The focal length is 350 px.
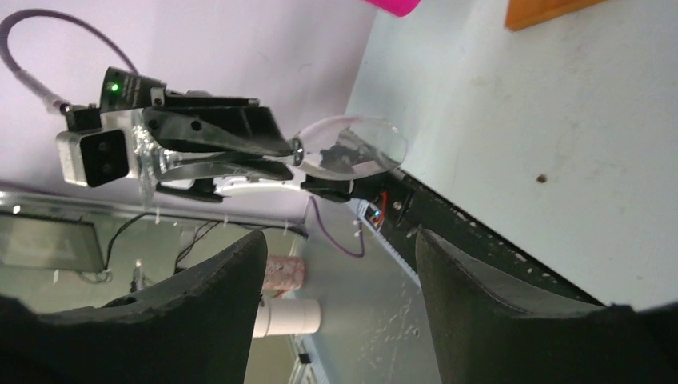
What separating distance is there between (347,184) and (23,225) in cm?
58.3

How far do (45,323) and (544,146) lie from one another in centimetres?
43.0

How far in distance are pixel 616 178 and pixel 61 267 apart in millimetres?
1057

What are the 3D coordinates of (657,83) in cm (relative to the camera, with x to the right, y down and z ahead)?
(27.3, -9.4, 29.5)

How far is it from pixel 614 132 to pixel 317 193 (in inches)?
15.63

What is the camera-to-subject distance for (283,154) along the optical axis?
0.836 feet

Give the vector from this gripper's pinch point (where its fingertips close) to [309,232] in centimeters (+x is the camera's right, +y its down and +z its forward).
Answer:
(-8.8, 9.0, 78.4)

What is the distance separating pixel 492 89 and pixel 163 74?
642mm

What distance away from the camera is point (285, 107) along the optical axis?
0.839 meters

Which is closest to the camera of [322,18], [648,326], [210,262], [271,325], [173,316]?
[648,326]

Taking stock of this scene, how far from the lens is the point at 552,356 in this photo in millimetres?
53

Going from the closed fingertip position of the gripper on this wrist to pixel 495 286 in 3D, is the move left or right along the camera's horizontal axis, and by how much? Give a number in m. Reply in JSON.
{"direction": "right", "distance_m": 0.037}

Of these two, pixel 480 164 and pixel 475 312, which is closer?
pixel 475 312

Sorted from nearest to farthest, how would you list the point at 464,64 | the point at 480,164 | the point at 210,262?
1. the point at 210,262
2. the point at 480,164
3. the point at 464,64

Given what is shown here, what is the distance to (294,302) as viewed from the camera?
0.784 metres

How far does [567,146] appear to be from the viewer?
1.166ft

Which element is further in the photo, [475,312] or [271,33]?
[271,33]

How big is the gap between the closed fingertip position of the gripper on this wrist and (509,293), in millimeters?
83

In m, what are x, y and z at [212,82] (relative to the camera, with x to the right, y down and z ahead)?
(-0.287, -0.244, 0.758)

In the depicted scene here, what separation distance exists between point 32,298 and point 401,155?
0.981m

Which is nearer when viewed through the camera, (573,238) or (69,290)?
(573,238)

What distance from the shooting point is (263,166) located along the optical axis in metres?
0.264

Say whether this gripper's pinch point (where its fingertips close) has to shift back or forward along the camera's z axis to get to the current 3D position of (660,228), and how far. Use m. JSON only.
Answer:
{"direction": "forward", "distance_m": 0.130}

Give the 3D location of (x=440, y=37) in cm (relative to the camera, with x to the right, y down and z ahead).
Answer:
(16.3, -25.6, 56.4)

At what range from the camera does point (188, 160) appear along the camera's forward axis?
276 mm

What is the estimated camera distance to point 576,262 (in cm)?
33.1

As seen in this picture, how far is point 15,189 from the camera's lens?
70.0cm
